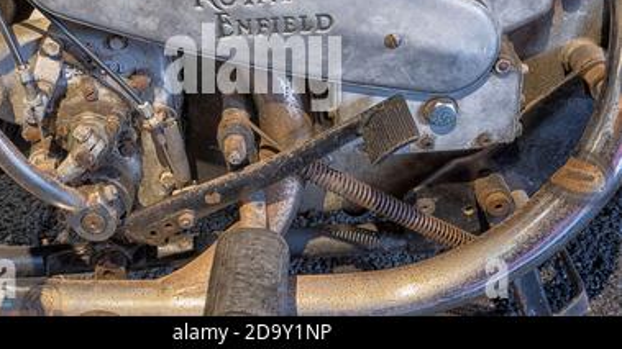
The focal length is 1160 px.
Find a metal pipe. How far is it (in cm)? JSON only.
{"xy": [286, 135], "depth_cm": 84.7}
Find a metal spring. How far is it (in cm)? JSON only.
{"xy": [386, 205], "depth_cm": 85.9}
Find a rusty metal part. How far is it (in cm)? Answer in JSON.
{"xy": [243, 179], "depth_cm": 82.1}
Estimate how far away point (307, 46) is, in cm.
80.7
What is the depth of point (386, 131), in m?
0.80
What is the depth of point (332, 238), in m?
0.94
